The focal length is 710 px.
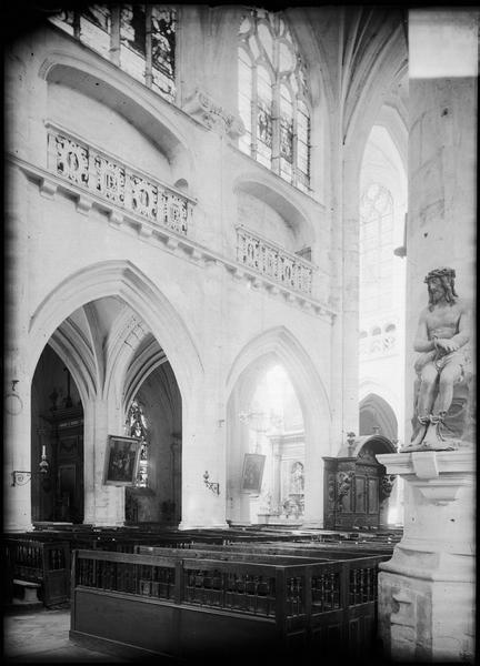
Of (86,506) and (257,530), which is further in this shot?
(86,506)

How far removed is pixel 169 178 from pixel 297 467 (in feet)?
40.4

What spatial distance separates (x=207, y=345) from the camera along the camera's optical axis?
13914 millimetres

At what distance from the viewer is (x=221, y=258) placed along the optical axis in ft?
46.4

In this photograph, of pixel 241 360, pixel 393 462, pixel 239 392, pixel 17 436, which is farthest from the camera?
pixel 239 392

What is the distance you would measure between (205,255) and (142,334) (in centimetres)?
343

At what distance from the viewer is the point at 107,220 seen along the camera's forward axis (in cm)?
1205

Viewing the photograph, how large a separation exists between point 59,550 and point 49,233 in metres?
5.26

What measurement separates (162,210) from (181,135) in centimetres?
189

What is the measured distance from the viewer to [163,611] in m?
4.91

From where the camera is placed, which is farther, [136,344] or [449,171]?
[136,344]

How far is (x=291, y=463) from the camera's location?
2381 centimetres

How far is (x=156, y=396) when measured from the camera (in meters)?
21.2

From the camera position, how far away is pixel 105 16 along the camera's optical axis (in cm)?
1305

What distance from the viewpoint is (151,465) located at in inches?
824

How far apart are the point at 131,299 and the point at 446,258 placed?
340 inches

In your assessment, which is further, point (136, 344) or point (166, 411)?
point (166, 411)

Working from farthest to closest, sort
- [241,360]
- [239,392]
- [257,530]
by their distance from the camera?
[239,392], [241,360], [257,530]

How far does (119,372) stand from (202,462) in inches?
162

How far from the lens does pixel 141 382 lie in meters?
18.8

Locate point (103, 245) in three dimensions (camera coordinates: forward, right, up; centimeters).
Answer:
(1198, -231, 148)

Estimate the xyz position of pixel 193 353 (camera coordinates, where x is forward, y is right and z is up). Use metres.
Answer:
(13.65, -0.89, -0.40)

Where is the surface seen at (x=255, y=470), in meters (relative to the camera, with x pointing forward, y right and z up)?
(19.25, 0.41, -3.74)
